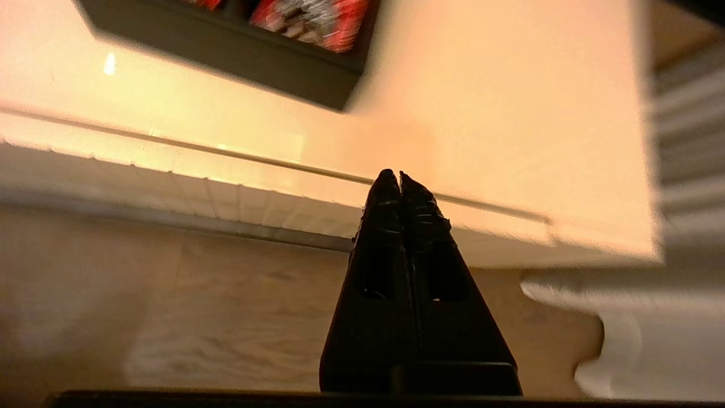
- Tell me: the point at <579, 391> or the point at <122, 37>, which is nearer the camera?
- For the point at <579, 391> versus the point at <122, 37>, closer to the camera is the point at <122, 37>.
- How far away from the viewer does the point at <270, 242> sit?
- The point at <270, 242> sits 66.7cm from the camera.
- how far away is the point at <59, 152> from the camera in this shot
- The distance between the lens and the point at <59, 152> is 20.0cm.
